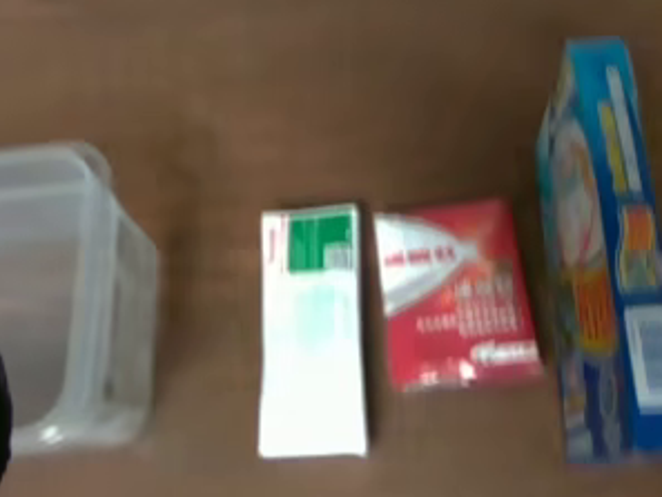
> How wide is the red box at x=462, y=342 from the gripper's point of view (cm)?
6.7 centimetres
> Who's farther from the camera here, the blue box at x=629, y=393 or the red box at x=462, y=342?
the red box
